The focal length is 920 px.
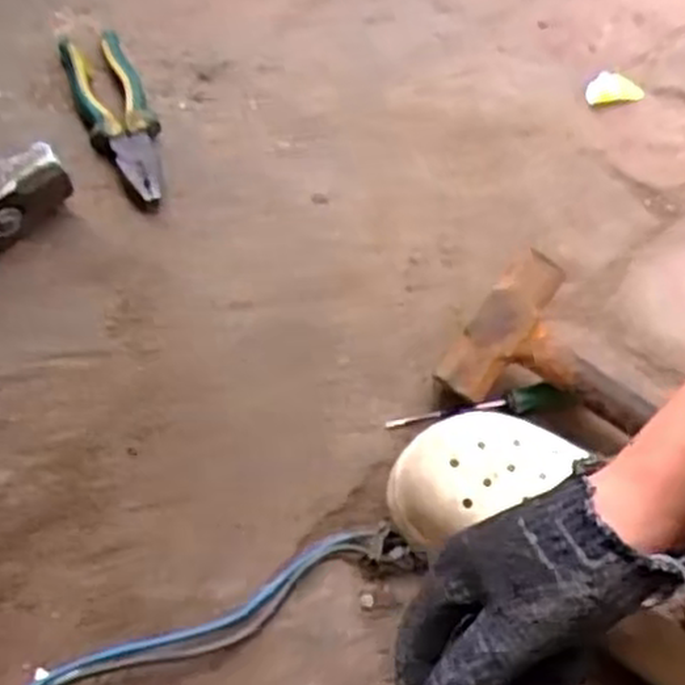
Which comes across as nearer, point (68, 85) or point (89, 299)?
point (89, 299)

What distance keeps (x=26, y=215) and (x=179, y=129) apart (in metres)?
0.148

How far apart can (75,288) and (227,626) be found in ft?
0.850

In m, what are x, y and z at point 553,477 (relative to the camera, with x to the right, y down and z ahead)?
(0.118, 0.076, 0.521)

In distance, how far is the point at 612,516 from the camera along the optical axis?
35.5 centimetres

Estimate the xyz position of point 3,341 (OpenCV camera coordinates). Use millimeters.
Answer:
(-220, 0, 595)

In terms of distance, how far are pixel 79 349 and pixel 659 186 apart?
1.521 ft

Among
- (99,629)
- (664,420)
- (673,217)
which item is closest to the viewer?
(664,420)

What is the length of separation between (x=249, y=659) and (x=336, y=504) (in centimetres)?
10.6

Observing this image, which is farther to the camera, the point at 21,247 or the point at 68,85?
the point at 68,85

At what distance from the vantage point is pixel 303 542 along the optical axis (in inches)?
21.46

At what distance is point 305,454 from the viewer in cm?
57.9

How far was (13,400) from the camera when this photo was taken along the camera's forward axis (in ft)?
1.885

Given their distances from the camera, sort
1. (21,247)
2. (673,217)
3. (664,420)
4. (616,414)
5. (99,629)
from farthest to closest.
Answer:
(673,217)
(21,247)
(616,414)
(99,629)
(664,420)

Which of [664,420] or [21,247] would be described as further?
[21,247]

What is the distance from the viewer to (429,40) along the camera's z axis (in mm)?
814

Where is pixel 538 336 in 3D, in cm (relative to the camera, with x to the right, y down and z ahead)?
(12.2, -0.4, 57.7)

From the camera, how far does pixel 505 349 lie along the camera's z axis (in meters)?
0.573

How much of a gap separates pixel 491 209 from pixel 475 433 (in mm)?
231

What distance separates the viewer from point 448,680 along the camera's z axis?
1.159ft

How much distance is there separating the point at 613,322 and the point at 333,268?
0.664 ft

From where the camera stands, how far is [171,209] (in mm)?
670

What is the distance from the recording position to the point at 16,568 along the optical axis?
20.39 inches
